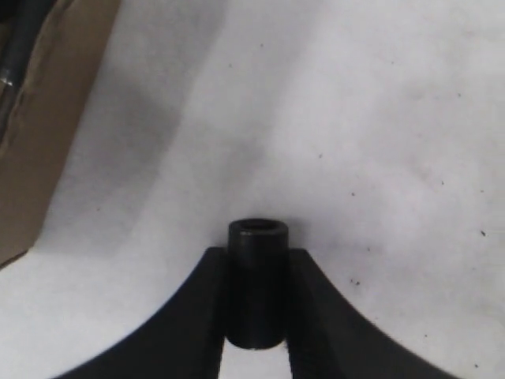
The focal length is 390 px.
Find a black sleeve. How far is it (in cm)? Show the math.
Location: (257, 293)
Edge pixels: (257, 218), (257, 349)
Apparent span = 349 - 218 = 131 px
Actual span ≈ 3.6 cm
Distance = focal length × actual span / apparent span = 390 × 3.6 / 131 = 10.7 cm
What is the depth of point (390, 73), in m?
0.118
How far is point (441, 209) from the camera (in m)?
0.123
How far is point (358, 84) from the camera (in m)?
0.118
